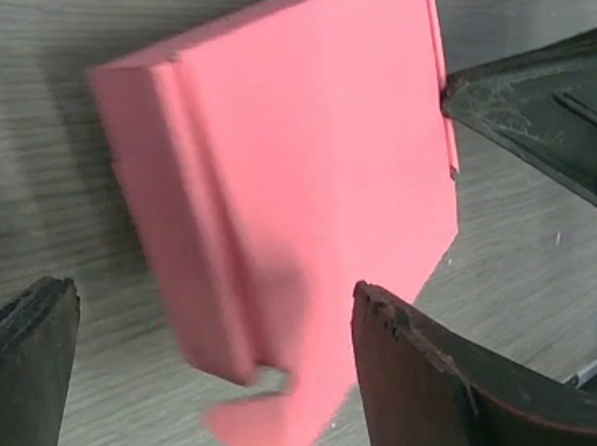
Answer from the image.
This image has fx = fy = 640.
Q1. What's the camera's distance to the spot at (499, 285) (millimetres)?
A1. 334 mm

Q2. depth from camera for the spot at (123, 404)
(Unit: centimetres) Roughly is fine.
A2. 18 cm

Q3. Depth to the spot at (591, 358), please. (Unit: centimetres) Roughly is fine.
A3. 44 cm

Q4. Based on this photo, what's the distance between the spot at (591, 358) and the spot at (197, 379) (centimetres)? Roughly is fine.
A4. 33 cm

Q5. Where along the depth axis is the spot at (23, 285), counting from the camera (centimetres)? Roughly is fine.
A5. 15 cm

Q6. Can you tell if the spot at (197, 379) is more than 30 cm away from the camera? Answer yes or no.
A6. no

